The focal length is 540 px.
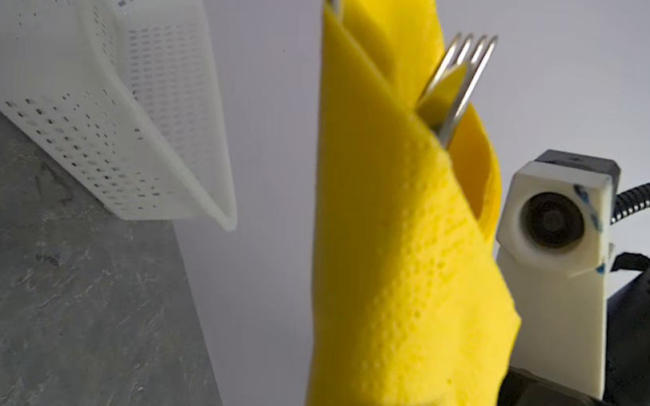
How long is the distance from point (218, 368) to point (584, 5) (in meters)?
0.679

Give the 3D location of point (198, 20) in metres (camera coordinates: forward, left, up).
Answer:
(0.675, 0.156, 0.211)

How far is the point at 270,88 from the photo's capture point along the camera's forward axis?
0.751 m

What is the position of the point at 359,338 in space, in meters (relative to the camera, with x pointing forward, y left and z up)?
(0.085, -0.006, -0.020)

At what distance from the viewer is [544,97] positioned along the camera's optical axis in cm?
71.8

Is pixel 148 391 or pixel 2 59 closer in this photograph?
pixel 2 59

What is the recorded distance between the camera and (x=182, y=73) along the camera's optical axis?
637mm

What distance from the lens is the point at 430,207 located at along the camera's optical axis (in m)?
0.081

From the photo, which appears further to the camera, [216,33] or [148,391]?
[216,33]

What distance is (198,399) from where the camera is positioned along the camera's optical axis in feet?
1.966

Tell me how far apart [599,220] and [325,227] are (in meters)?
0.134

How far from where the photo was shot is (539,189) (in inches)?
7.41

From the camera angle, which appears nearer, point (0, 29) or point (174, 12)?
point (0, 29)

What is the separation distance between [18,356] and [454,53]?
34.5 centimetres

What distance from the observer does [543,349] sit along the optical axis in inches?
7.81

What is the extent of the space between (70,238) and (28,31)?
15.7 cm

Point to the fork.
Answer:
[456,113]

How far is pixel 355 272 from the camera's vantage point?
83 mm
